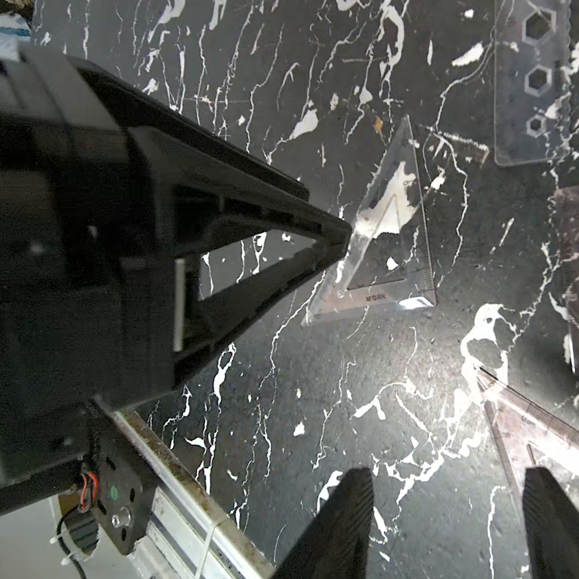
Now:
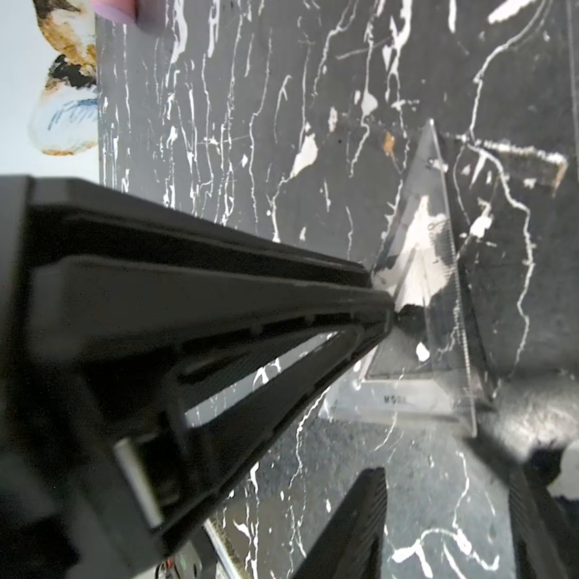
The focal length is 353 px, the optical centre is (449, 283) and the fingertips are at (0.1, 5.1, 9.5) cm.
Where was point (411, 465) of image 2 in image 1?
[375, 344]
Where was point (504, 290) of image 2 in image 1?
[449, 221]
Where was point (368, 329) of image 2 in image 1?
[333, 246]
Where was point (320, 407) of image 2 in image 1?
[303, 317]
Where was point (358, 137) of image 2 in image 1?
[354, 118]
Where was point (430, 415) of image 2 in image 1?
[393, 305]
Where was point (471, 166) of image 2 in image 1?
[434, 146]
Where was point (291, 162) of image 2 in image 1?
[291, 127]
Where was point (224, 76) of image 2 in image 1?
[226, 49]
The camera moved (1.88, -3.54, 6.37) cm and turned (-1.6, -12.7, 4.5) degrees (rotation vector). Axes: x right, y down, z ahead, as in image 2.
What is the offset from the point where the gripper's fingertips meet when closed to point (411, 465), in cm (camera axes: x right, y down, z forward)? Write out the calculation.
Match in image 1: (375, 344)
Lens distortion: small
Corrected for the turn = (375, 344) rotated by (1.6, 12.7, -4.5) degrees = (459, 335)
Parallax in y = 335 − 465 = -130 px
Pixels from centre = 335 − 283 = 52 px
Depth = (focal length × move down − pixels from centre × move ahead) ÷ parallax = (353 × (-3.54) − 52 × 6.37) ÷ (-130) = (-1249.62 − 331.24) ÷ (-130) = -1580.86 ÷ (-130) = 12.2 cm
Right of the camera ≈ -1.3 cm
Down from the camera ≈ 5.9 cm
Offset = (right, down, depth) − fingertips = (-1.3, 5.9, 12.2) − (0.1, 5.1, 9.5) = (-1.4, 0.8, 2.7) cm
Between the fingers? no
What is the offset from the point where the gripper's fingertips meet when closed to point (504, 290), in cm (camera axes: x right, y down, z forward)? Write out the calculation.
Match in image 1: (449, 221)
Lens distortion: small, but non-square pixels can throw off triangulation
Depth ≈ 9.9 cm
Right of the camera = (x − centre x) × depth ÷ focal length = (504 − 449) × 9.9 ÷ 353 = 1.5 cm
Down from the camera = (y − centre y) × depth ÷ focal length = (290 − 283) × 9.9 ÷ 353 = 0.2 cm
Offset = (right, down, depth) − fingertips = (1.5, 0.2, 9.9) − (0.1, 5.1, 9.5) = (1.4, -4.9, 0.4) cm
Between the fingers? no
